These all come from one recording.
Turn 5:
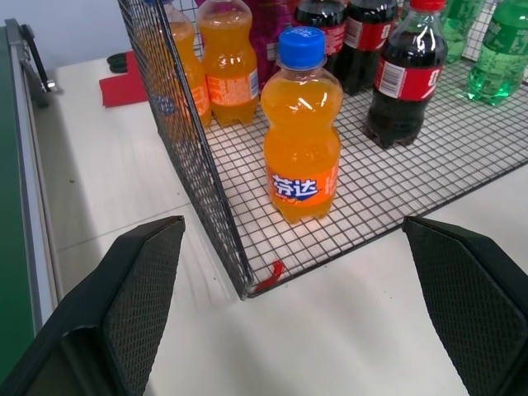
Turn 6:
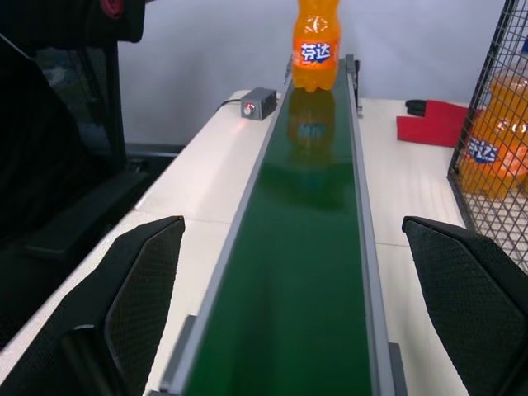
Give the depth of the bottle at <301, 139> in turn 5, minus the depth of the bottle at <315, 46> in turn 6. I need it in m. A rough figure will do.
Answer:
-0.16 m
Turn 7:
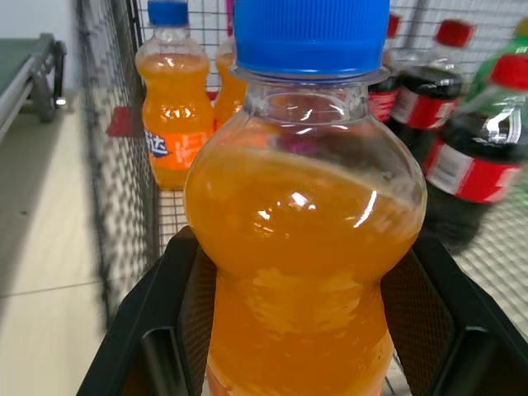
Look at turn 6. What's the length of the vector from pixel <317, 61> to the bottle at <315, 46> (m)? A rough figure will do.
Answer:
0.02 m
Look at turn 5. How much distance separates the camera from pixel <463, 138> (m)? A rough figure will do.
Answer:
0.39 m
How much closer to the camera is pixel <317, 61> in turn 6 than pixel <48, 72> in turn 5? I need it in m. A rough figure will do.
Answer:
0.12 m
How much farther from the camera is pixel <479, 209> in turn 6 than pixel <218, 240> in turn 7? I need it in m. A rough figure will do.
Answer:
0.27 m
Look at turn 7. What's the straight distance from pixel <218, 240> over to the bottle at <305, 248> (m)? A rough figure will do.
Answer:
0.02 m
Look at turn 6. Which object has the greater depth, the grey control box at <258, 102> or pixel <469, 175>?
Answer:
the grey control box at <258, 102>
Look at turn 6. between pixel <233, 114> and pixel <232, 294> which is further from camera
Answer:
pixel <233, 114>
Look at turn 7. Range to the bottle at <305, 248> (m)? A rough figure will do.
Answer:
0.06 m
